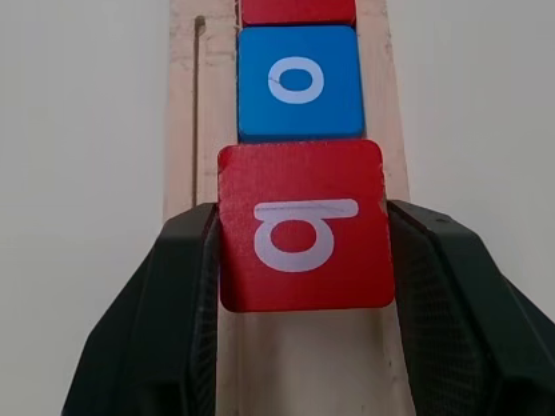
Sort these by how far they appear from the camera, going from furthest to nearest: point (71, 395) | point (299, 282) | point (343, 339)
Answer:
point (343, 339)
point (299, 282)
point (71, 395)

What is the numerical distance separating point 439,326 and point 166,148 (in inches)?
3.36

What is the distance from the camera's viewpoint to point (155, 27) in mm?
148

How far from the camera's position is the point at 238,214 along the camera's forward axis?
0.322 ft

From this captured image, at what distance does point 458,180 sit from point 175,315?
0.319 feet

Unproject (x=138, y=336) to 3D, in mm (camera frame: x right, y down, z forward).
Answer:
(-17, 16, 65)

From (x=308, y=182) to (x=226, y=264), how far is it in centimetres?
2.2

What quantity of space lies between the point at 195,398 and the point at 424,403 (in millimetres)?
38

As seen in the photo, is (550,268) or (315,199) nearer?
(315,199)

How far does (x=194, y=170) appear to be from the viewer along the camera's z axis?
0.437 feet

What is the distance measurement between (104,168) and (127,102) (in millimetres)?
20

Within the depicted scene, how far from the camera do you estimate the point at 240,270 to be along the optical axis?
0.096 m

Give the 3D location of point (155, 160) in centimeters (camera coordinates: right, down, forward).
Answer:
(-3.3, -1.3, 13.9)

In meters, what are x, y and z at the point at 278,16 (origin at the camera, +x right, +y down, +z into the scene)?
(0.000, -0.051, 0.136)

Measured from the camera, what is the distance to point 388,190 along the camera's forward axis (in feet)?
0.433

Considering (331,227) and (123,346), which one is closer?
(123,346)

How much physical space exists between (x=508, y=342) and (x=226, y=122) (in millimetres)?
89

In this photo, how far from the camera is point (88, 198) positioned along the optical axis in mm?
136

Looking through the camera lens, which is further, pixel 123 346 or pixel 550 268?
pixel 550 268

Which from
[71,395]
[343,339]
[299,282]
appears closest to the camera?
[71,395]

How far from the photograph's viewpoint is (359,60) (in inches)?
5.49

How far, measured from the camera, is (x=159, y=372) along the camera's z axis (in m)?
0.061

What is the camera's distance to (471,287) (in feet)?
0.235
